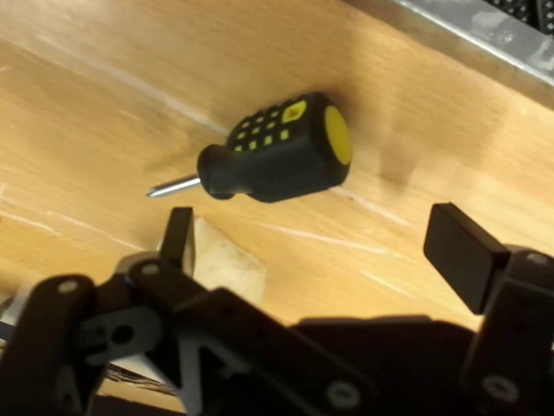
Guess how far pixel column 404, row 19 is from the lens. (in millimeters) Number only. 149
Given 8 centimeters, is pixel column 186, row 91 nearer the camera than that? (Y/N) N.
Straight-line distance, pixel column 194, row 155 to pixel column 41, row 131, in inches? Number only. 3.2
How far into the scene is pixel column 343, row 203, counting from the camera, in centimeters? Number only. 21.5
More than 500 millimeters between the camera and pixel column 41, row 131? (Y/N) N.
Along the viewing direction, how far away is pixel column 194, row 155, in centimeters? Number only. 20.7
